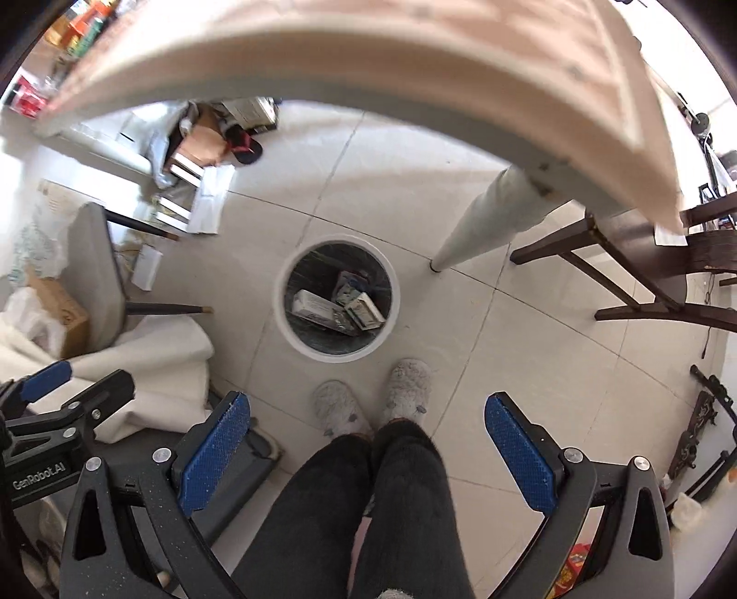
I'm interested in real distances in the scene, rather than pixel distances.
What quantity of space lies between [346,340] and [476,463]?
2.062ft

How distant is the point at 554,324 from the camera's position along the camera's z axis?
31.07 inches

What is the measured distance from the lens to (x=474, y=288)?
824mm

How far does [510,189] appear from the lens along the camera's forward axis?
0.252 m

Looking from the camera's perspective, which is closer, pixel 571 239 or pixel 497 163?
pixel 571 239

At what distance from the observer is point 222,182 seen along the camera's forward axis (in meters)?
0.892

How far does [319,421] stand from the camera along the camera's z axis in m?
0.868

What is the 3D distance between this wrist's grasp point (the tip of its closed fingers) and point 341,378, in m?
0.765

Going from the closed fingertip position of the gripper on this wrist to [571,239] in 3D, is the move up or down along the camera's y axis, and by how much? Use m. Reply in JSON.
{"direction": "up", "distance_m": 0.189}

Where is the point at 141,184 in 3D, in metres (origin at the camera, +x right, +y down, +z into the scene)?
(-0.936, -0.527, 0.803)

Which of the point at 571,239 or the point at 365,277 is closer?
the point at 571,239

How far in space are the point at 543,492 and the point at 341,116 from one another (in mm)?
1141

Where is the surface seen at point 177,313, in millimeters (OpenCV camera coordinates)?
(-580, 4, 725)

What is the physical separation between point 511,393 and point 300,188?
0.981 meters

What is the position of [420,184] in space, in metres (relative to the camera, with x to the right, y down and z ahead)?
(0.170, -0.412, 0.841)

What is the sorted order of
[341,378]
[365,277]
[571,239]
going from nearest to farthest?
[571,239] → [365,277] → [341,378]

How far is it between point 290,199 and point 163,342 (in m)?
0.613

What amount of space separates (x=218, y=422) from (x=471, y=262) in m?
0.851

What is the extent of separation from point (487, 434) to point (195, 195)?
1.362 m

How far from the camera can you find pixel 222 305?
0.914m

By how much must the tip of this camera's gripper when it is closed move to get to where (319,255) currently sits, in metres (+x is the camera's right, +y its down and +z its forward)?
(-0.114, -0.168, 0.519)

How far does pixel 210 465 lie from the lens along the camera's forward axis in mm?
72

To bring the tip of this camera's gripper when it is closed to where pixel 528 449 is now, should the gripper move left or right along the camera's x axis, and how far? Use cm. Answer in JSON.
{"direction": "right", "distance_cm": 5.1}

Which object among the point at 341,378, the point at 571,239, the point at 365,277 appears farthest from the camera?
the point at 341,378

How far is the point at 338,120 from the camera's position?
877 millimetres

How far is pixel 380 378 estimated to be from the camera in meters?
0.857
